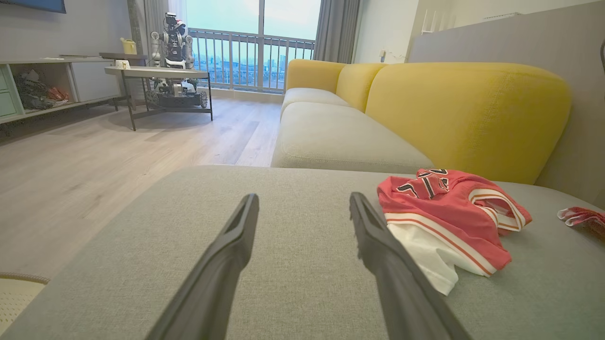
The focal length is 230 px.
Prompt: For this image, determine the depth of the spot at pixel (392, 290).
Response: 6.7 centimetres.

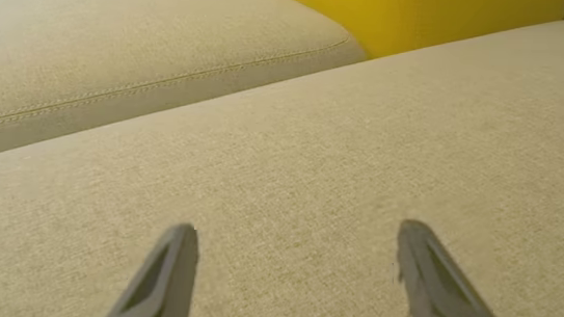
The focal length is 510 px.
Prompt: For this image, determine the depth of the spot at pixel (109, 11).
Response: 69.2 centimetres.

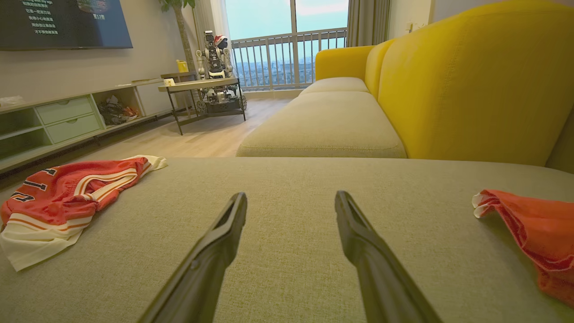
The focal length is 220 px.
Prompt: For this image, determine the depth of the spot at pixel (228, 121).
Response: 260.1 centimetres.

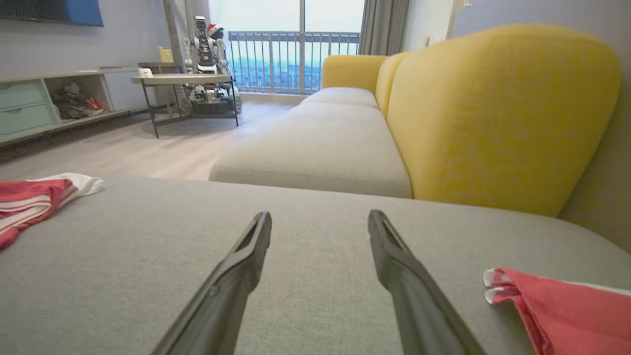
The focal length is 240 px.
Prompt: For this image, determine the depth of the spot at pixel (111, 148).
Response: 180.2 centimetres.

